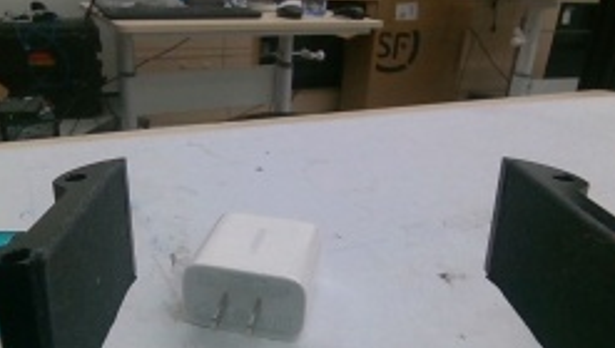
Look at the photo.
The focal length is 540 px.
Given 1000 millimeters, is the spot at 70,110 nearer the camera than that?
No.
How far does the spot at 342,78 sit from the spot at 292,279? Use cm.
284.3 centimeters.
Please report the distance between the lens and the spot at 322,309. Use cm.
22.7 centimeters.
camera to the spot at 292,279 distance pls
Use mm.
194 millimeters.
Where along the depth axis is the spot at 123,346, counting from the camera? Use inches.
7.6 inches.
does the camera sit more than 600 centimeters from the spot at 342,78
No.
